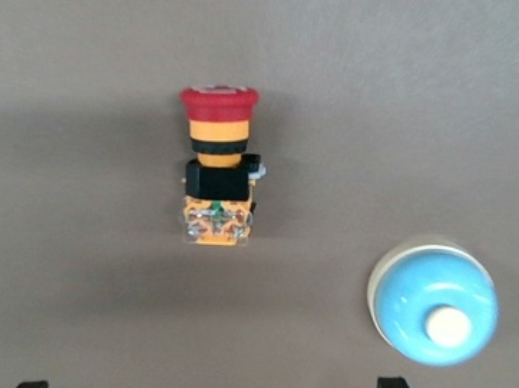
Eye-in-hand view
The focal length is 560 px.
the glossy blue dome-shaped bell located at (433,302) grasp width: 62 mm.
